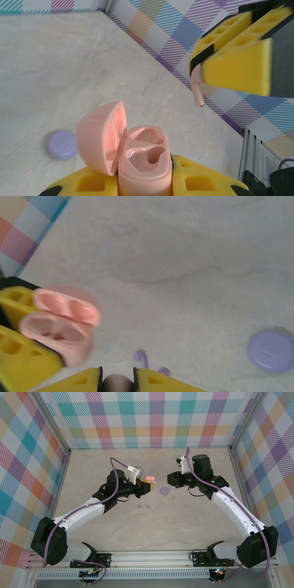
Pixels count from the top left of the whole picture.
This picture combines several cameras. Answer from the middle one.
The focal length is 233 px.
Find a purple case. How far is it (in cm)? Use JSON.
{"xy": [273, 351], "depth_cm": 26.7}
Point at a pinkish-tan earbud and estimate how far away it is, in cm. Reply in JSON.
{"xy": [117, 390], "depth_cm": 8.2}
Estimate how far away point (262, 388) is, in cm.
27.5
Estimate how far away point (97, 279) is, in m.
0.506
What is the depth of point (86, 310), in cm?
14.7
